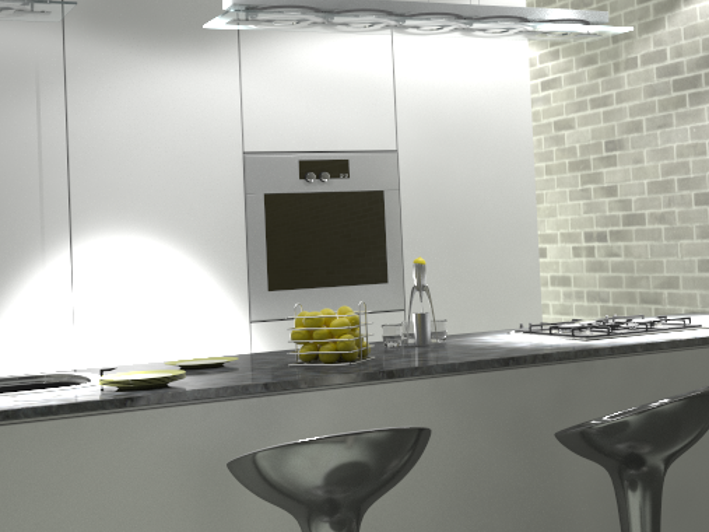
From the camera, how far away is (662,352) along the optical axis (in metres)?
3.72

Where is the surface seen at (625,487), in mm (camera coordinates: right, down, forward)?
(675, 552, 3078)

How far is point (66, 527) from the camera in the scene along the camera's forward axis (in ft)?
9.98

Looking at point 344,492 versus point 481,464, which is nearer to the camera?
point 344,492

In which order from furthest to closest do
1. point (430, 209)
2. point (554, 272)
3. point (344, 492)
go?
point (554, 272) > point (430, 209) > point (344, 492)

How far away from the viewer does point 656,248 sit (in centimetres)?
669

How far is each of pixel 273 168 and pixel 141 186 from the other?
1.80ft

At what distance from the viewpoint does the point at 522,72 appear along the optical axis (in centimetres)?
570

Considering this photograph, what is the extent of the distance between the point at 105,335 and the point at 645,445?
263 centimetres

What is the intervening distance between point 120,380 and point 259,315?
2018 millimetres

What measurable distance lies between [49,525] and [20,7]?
1481 millimetres

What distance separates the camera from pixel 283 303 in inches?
207

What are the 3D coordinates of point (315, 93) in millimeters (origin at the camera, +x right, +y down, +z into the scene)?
(-167, -738, 5309)

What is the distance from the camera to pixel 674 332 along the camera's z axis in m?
3.96

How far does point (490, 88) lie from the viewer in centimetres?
564

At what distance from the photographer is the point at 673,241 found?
6549 millimetres

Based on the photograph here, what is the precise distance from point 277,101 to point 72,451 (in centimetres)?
249

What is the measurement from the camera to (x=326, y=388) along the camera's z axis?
330 centimetres

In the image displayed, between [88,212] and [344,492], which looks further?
[88,212]

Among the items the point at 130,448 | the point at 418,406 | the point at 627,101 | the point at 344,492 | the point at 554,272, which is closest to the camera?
the point at 344,492

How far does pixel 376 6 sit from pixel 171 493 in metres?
1.75

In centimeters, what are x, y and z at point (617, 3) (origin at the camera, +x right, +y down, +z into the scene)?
(149, -149, 689)

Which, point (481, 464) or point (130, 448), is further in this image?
point (481, 464)
